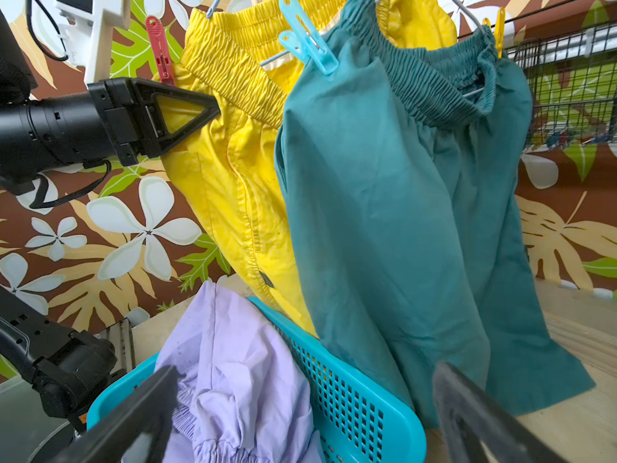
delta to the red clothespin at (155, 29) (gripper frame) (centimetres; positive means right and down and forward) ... [-14.5, -13.7, 23.8]
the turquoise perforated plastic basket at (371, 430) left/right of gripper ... right
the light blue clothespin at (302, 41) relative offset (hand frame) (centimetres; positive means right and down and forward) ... [-0.4, -11.8, 15.8]
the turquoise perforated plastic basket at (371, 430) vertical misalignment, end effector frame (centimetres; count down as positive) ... 21.5
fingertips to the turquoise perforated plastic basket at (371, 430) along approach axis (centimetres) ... 9.9
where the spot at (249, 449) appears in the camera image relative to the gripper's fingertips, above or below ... below
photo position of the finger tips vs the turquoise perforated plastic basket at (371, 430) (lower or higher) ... higher
